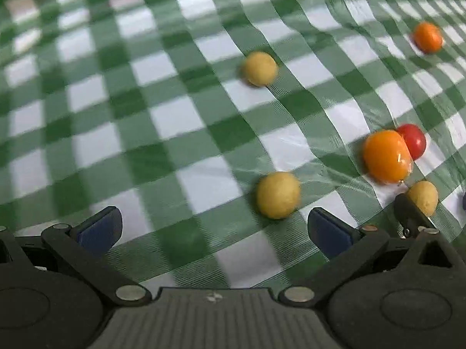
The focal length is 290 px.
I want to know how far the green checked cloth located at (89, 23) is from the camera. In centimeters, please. 25.1
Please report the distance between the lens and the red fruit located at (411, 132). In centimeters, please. 18.4
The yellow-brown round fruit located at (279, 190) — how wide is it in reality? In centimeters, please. 2.6
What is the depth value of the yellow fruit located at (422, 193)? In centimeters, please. 16.0
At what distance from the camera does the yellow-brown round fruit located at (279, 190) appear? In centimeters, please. 16.2
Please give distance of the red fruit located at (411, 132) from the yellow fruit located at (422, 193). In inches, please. 2.0
